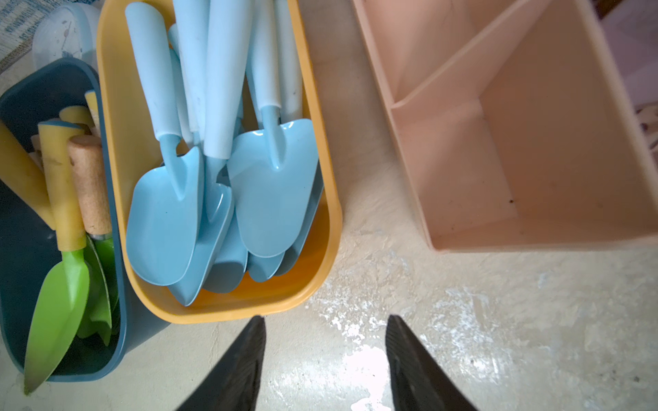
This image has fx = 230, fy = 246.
<question>How far is the yellow box at (228, 313) in front of your fingers, counting only the direction they point?
a. 14 mm b. 38 mm c. 24 mm</question>
<answer>b.</answer>
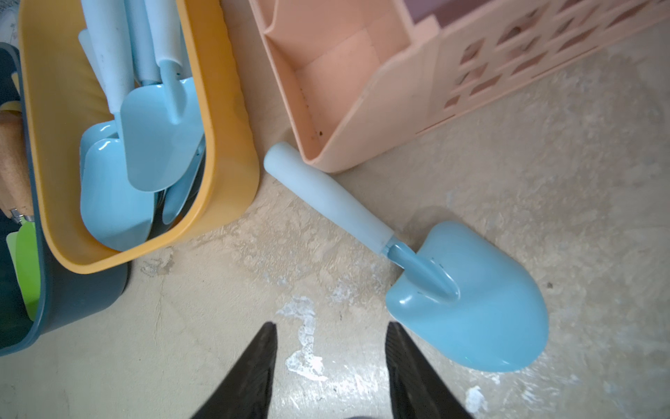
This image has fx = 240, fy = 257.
<question>How far is the pale blue shovel at (468, 301) in front of your fingers, counting only the direction they point?
a. 14 mm b. 23 mm c. 9 mm d. 36 mm</question>
<answer>d.</answer>
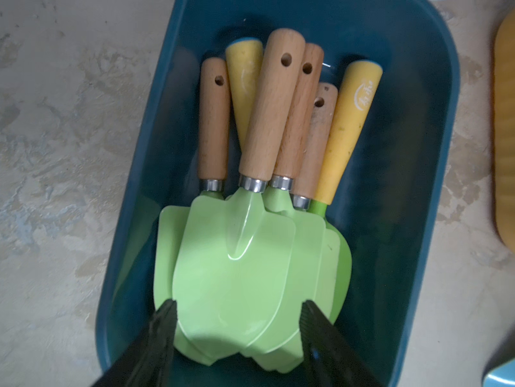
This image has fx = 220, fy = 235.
<question>How far is the dark blue bin at (410, 134) in front of your fingers, counting only the direction they point?
a. 79 mm b. 156 mm c. 111 mm</question>
<answer>a.</answer>
